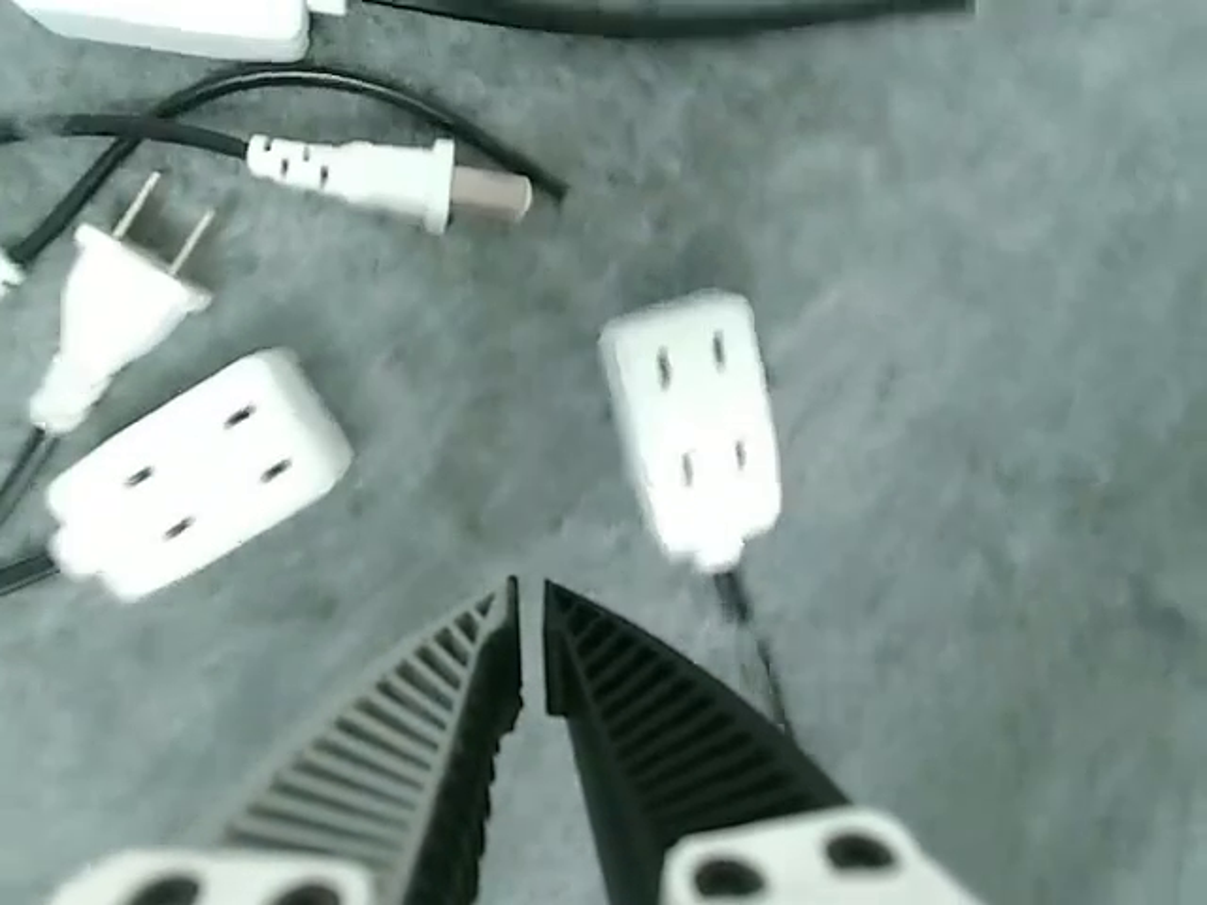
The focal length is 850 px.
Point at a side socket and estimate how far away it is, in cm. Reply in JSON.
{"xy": [198, 472], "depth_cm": 16.4}
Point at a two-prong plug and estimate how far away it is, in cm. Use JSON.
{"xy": [115, 300], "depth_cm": 15.2}
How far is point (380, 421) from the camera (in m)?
0.182
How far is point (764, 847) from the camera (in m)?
0.072
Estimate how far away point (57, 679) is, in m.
0.190
